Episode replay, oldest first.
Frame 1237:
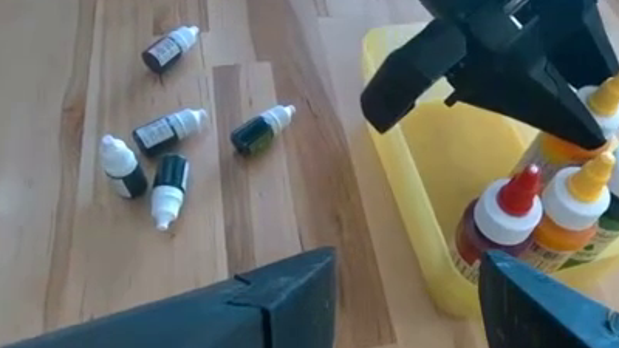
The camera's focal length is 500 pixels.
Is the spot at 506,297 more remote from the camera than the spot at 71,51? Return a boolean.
false

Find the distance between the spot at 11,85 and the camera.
Maybe 0.380 metres.

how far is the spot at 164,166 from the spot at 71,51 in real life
I get 0.147 metres.

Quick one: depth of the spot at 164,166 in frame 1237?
It's 0.321 metres away.

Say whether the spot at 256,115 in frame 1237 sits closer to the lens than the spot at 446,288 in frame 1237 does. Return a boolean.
false

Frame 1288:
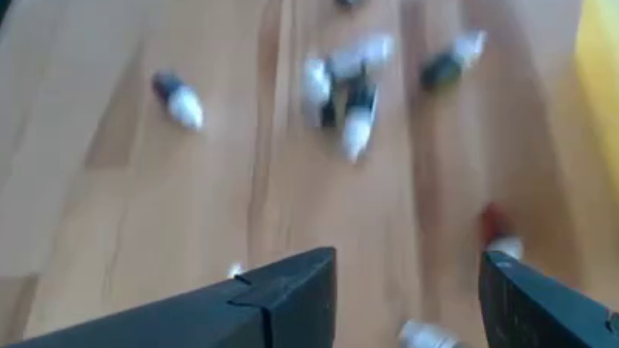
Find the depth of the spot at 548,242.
Maybe 0.260 metres.

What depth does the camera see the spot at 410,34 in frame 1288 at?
Its depth is about 0.350 metres.

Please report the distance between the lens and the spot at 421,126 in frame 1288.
The depth is 0.311 metres.

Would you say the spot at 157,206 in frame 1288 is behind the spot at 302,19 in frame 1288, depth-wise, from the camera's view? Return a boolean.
false

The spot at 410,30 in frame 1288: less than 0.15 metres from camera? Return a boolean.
false

